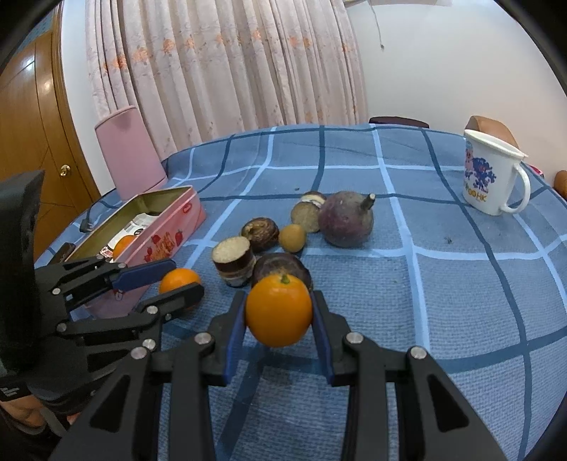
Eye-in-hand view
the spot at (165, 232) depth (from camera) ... 9 inches
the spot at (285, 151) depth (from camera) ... 15 inches
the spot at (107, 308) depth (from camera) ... 6 inches
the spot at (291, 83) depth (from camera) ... 51 inches
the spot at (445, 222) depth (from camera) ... 7 inches
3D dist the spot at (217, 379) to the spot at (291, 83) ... 69 inches
